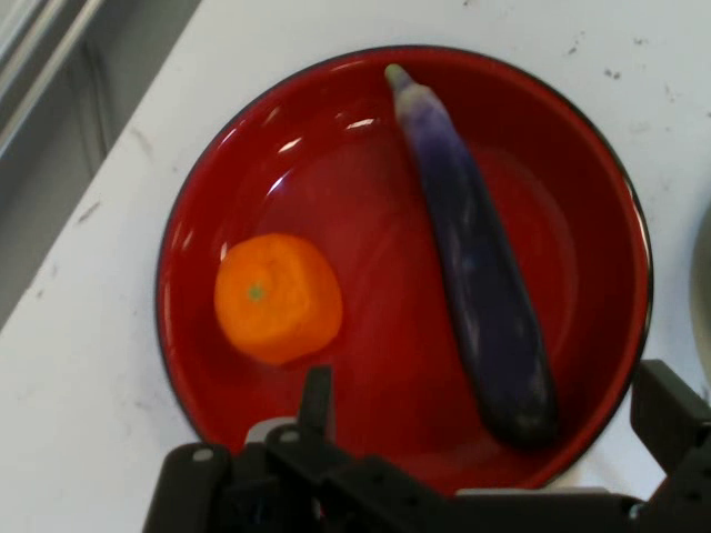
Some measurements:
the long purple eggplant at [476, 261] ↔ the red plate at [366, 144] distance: 110mm
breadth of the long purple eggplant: 34mm
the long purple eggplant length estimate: 184mm
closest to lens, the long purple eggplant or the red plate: the long purple eggplant
